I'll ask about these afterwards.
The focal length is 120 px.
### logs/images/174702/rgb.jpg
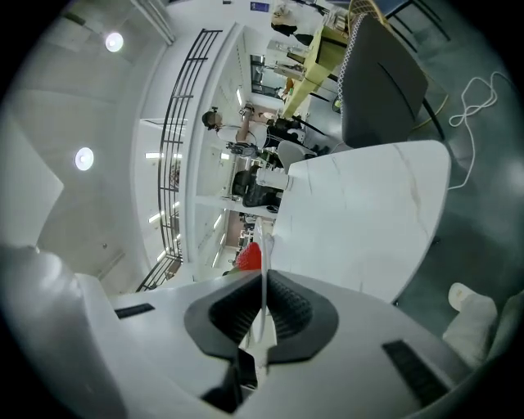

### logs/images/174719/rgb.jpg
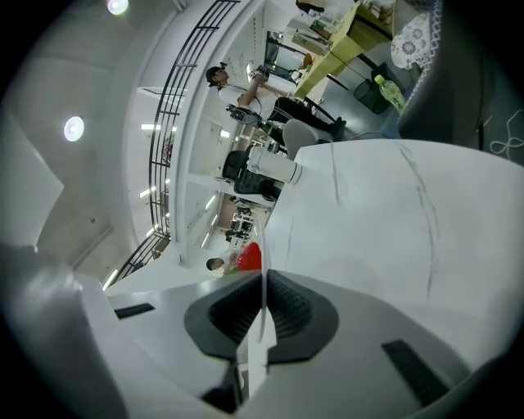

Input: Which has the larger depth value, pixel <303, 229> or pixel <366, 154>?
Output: Pixel <303, 229>.
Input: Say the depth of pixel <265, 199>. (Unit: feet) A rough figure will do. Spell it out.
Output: Ten feet.
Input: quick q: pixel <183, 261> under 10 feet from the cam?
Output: No.
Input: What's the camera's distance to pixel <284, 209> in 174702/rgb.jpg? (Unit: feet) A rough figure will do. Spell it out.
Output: Two feet.
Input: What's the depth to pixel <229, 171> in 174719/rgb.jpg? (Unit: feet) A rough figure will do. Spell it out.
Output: Four feet.
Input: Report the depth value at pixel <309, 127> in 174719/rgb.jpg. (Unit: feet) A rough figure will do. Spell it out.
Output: Two feet.
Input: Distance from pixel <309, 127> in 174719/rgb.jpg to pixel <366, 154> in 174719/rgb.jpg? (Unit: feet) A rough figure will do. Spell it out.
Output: Two feet.
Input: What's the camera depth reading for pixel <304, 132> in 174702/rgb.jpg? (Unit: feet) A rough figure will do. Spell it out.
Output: Eight feet.
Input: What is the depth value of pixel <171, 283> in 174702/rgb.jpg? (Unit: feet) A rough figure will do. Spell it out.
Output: Five feet.
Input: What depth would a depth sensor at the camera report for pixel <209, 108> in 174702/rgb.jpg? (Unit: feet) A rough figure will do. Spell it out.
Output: Eight feet.
